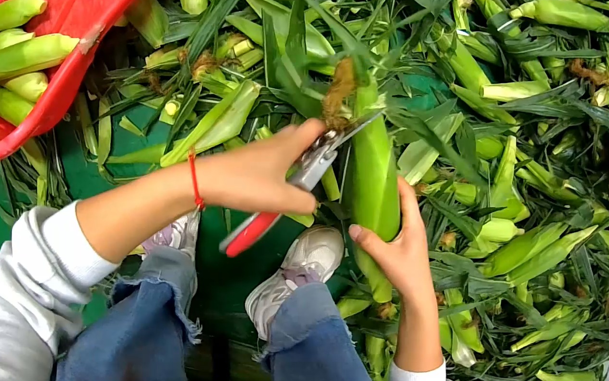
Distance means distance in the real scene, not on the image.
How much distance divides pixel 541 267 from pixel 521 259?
60 mm

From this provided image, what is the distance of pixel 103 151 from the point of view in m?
0.410

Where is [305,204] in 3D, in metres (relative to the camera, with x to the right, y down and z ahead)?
(0.001, 0.011, 0.237)

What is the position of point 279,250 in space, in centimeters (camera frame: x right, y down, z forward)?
(-4.7, 11.1, 54.4)

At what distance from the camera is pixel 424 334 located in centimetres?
29.9

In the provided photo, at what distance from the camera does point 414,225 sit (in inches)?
12.04

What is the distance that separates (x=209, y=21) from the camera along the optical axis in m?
0.335

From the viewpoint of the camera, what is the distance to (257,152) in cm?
23.6

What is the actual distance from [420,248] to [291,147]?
180mm

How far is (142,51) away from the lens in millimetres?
376

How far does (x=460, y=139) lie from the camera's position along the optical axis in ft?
1.583

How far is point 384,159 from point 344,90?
0.260ft

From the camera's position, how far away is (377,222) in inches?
11.94

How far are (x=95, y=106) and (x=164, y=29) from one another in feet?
0.614

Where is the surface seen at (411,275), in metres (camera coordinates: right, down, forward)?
(0.115, 0.091, 0.295)

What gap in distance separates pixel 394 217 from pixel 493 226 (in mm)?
348

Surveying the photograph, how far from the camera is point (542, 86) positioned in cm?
43.6
